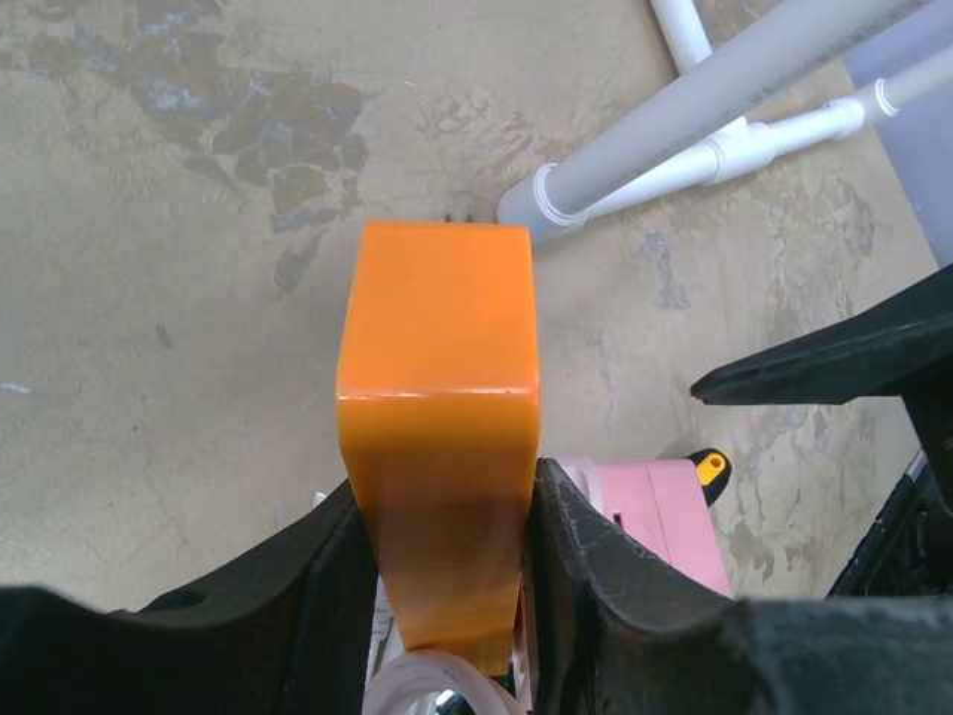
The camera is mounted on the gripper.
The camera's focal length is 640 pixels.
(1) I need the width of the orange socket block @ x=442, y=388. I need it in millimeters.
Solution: I'd estimate 29 millimeters.
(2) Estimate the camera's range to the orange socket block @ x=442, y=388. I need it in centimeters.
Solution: Close to 9.3 centimeters.
